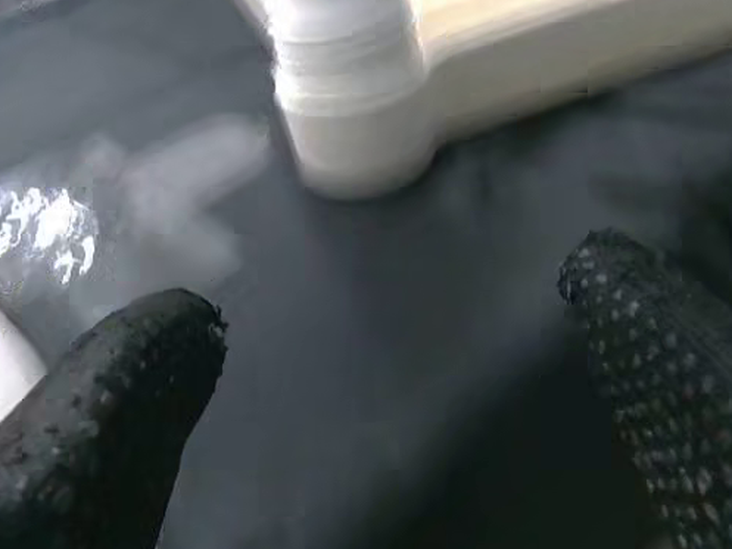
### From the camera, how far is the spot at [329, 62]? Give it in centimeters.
Roughly 18.3 cm.

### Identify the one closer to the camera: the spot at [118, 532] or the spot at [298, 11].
That's the spot at [118, 532].

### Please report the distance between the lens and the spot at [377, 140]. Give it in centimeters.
Close to 19.6 cm.

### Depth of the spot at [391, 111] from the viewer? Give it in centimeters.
That's 19.1 cm.

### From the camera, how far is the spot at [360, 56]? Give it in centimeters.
About 18.2 cm from the camera.

